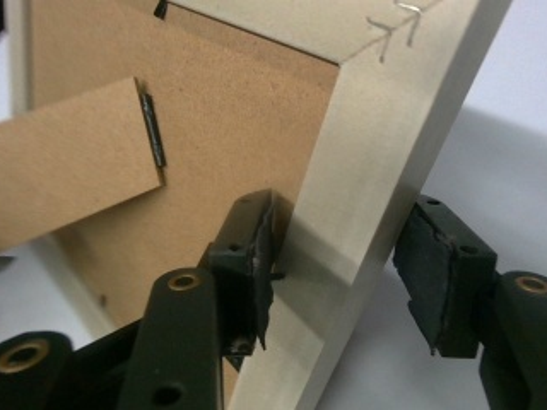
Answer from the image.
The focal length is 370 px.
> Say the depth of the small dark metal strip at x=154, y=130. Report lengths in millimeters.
158 millimeters
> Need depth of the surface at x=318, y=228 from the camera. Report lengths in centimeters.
10.8 centimeters
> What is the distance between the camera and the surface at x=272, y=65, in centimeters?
11.6 centimeters
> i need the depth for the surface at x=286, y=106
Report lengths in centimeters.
11.5 centimeters
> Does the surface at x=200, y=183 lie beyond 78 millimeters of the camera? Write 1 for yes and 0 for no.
1
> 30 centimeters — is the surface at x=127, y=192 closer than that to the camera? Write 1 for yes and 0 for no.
1
